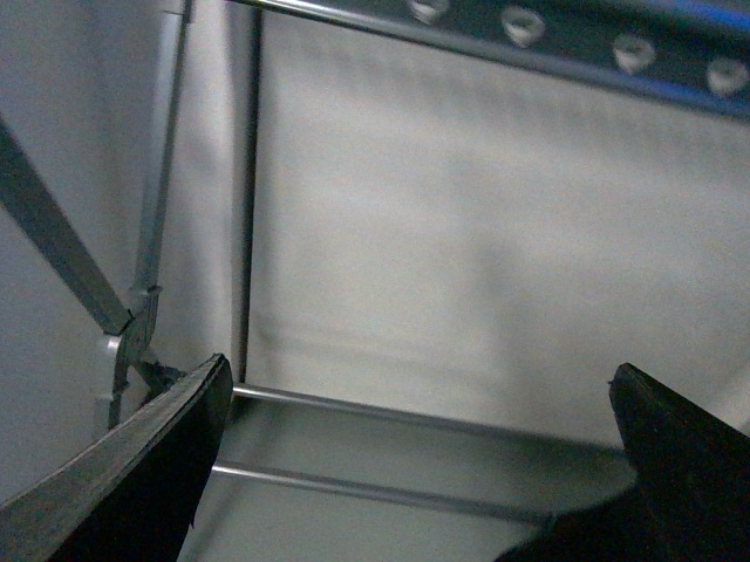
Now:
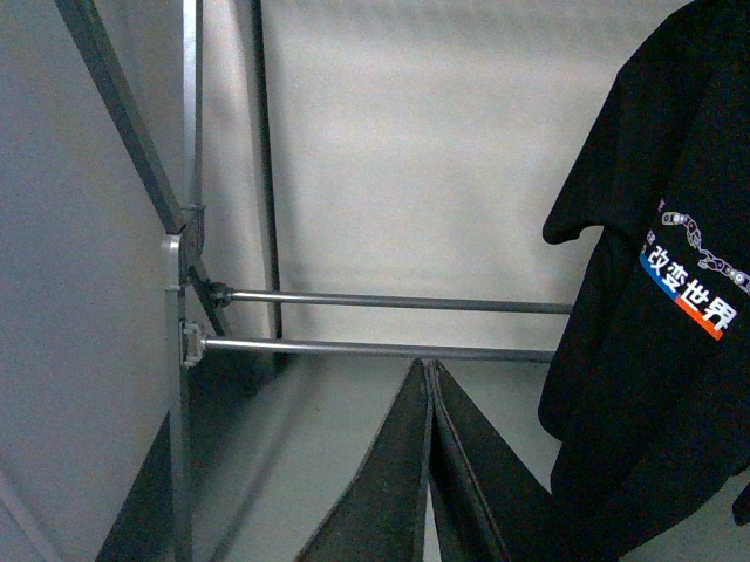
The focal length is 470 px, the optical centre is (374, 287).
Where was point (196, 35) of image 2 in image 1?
[164, 102]
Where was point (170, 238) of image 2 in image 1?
[108, 338]
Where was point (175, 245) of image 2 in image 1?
[113, 345]
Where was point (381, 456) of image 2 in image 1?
on the gripper
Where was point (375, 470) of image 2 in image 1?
on the gripper
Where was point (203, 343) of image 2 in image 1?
hidden
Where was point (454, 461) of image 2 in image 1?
on the gripper
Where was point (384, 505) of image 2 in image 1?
on the gripper
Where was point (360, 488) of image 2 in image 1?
on the gripper
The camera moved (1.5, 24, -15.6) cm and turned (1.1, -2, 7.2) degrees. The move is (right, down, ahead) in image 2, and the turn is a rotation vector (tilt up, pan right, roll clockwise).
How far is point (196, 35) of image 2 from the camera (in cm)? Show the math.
In image 1: (164, 102)
Lens distortion: small
Corrected for the turn = (164, 102) rotated by (-1.1, 2, -7.2) degrees = (164, 141)
Disparity in y = 141 - 35 = 106 px
Pixels from centre = 141 - 287 = -146 px
Depth = (focal length * move down - pixels from centre * move ahead) / disparity = (470 * 24 - (-146) * (-15.6)) / 106 = (11280 - 2277.6) / 106 = 9002.4 / 106 = 84.9 cm
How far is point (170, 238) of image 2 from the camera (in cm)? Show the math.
In image 1: (108, 338)
Lens distortion: small
Corrected for the turn = (108, 338) rotated by (-1.1, 2, -7.2) degrees = (137, 378)
Disparity in y = 378 - 238 = 140 px
Pixels from centre = 378 - 287 = 91 px
Depth = (focal length * move down - pixels from centre * move ahead) / disparity = (470 * 24 - 91 * (-15.6)) / 140 = (11280 - (-1419.6)) / 140 = 12699.6 / 140 = 90.7 cm
